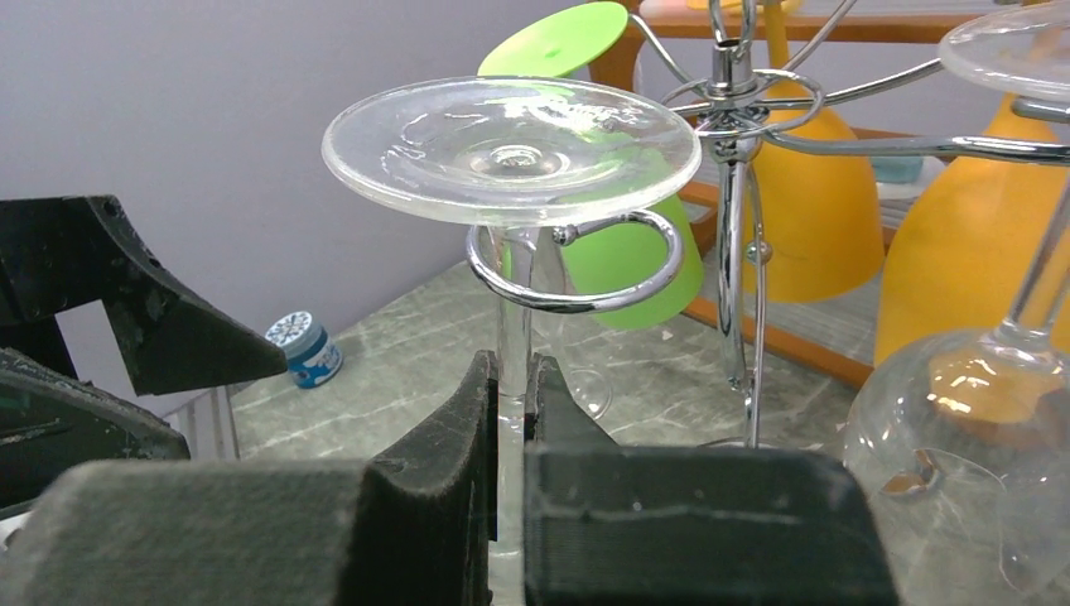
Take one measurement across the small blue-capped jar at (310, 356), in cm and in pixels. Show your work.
Real span ≈ 8.9 cm
Endpoints: (284, 317), (326, 380)
Span in the image = √((326 − 284)² + (380 − 317)²) = 76 px
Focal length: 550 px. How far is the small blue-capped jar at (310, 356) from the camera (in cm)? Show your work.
Distance from the camera = focal length × real span / span in the image = 550 × 8.9 / 76 = 64.4 cm
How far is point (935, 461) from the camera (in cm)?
16.1
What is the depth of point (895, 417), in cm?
17.1
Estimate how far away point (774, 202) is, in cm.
28.0
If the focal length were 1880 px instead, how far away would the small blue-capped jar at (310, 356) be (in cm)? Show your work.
Distance from the camera = focal length × real span / span in the image = 1880 × 8.9 / 76 = 220.2 cm
